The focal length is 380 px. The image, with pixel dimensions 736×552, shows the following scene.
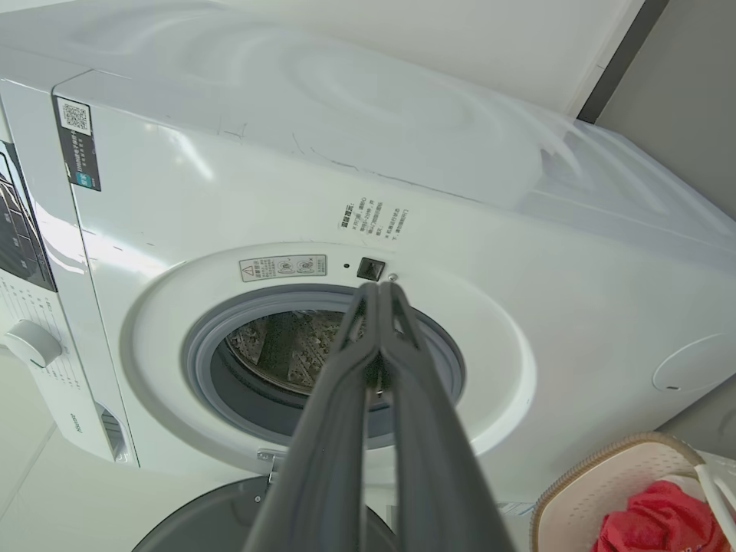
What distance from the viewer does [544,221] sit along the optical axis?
0.974ft

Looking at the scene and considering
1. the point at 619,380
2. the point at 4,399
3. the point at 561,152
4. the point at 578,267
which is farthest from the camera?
the point at 4,399

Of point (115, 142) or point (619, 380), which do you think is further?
point (619, 380)

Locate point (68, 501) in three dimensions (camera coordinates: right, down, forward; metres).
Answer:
(-0.726, 0.546, 0.891)

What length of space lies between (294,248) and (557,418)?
40.0 cm

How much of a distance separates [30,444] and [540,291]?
131.4cm

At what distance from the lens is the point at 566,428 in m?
0.498

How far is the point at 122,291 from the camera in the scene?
13.93 inches

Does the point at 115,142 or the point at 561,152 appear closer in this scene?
the point at 115,142

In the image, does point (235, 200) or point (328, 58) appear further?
point (328, 58)

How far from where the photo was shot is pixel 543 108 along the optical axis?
29.51 inches

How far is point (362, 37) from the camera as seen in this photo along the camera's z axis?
2.377 ft

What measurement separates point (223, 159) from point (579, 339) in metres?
0.370

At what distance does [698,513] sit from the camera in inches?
15.38

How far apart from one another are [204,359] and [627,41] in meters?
0.948

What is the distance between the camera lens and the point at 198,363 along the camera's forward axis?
0.446 meters

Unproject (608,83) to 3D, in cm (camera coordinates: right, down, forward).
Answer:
(51.1, -41.0, 77.0)

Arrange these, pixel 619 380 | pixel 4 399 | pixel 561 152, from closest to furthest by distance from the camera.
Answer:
pixel 619 380 → pixel 561 152 → pixel 4 399

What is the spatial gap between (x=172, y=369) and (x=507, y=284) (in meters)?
0.400

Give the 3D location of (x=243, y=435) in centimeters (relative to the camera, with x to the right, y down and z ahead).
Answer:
(-18.8, 23.9, 56.9)

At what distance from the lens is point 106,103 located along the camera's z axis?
246 mm

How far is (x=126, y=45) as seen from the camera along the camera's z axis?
328mm

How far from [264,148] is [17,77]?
0.166 meters
